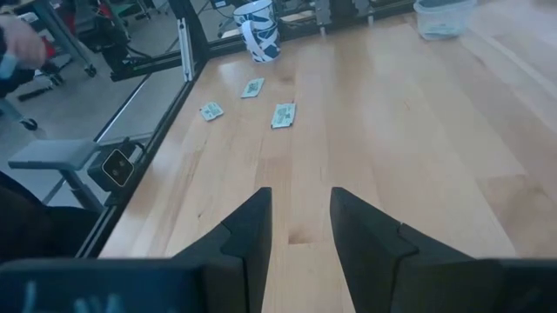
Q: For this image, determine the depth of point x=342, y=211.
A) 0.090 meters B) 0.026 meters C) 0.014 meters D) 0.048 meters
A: A
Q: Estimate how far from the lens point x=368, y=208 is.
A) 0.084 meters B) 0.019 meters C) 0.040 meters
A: A
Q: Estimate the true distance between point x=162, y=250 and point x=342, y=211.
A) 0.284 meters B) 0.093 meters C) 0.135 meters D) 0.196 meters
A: A
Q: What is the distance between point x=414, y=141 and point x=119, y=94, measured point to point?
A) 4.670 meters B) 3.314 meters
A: B
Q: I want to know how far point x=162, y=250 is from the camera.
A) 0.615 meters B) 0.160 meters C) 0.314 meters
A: C
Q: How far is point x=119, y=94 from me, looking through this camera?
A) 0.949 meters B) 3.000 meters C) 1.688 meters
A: B
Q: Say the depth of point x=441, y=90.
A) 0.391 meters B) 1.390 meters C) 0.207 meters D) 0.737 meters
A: A
